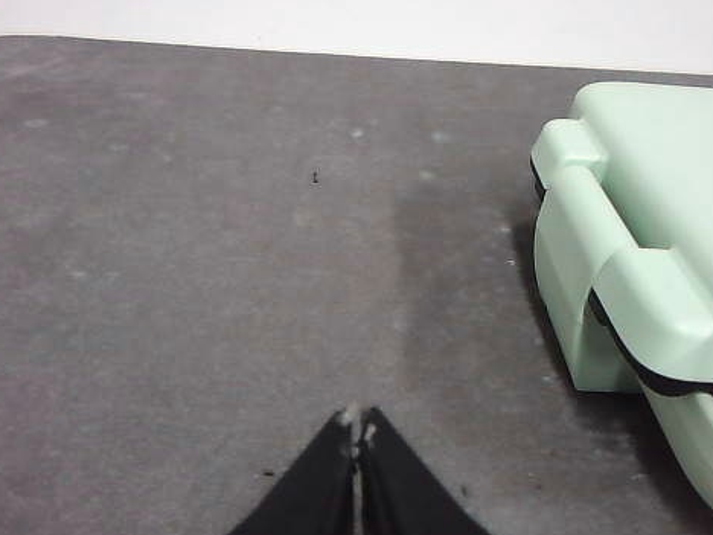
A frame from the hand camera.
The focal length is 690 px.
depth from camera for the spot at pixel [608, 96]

about 36.0 centimeters

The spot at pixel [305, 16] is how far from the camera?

about 67.0 centimeters

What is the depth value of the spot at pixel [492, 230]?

about 41.2 centimeters

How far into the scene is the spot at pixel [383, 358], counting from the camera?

about 31.2 centimeters

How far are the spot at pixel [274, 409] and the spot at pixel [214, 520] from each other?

about 5.6 centimeters

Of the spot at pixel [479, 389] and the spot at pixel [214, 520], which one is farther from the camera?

the spot at pixel [479, 389]

